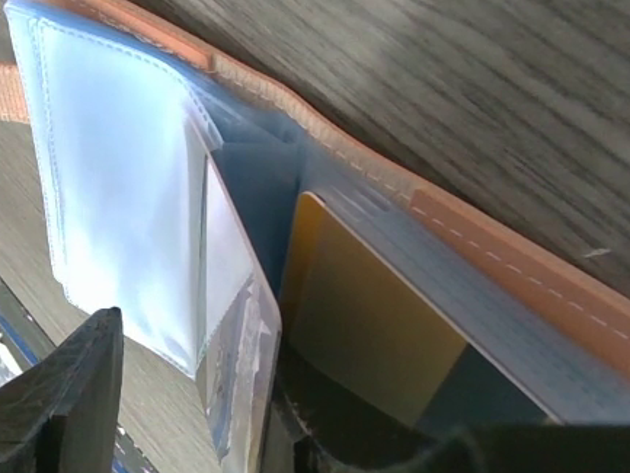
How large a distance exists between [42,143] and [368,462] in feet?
0.36

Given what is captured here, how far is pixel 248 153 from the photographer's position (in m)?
0.10

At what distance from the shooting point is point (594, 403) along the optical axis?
0.09 meters

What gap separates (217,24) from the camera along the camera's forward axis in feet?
0.36

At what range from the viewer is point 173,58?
114mm

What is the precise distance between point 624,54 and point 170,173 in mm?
82

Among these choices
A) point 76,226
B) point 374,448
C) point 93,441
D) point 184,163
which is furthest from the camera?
point 76,226

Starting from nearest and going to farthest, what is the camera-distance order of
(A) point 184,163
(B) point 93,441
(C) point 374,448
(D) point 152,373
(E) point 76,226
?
(C) point 374,448 < (B) point 93,441 < (A) point 184,163 < (E) point 76,226 < (D) point 152,373

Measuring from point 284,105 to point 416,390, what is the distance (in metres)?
0.05

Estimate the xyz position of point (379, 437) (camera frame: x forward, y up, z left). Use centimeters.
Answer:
(7.9, -2.4, -0.7)

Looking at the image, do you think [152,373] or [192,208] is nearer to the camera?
[192,208]

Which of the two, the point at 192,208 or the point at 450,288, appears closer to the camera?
the point at 450,288

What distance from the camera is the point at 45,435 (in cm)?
7.2

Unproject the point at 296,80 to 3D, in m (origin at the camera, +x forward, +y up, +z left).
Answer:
(0.107, 0.026, 0.004)

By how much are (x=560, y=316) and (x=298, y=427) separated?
1.51 inches

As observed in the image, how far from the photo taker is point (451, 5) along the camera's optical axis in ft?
0.27

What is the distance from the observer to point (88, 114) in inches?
5.03

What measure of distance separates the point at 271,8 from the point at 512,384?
6.6cm

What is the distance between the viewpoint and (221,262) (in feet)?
0.39

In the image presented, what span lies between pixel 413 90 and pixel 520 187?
19 mm

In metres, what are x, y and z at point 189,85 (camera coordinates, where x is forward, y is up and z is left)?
(0.109, 0.027, 0.022)

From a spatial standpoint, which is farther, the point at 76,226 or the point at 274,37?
the point at 76,226

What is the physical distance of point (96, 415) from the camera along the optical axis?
9.9cm
